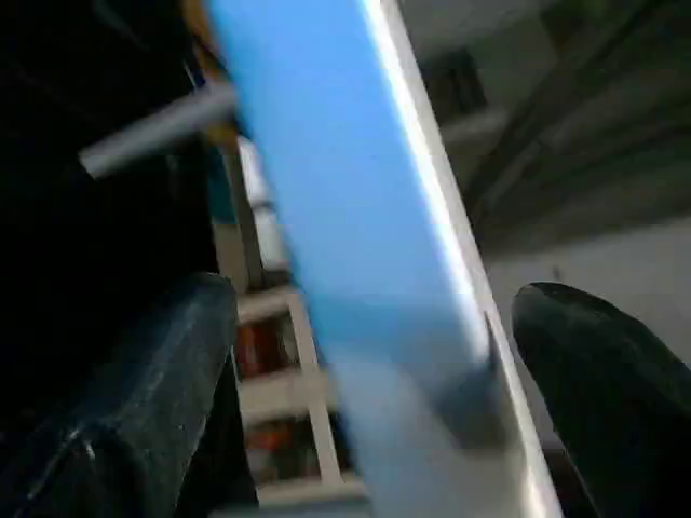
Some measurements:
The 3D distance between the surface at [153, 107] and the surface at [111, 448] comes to 74 centimetres.
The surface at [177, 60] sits 80 centimetres from the camera.
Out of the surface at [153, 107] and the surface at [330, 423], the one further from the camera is the surface at [330, 423].
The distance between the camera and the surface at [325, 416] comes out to 147 centimetres.
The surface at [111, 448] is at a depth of 6 centimetres.
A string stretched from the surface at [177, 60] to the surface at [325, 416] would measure 116 centimetres.
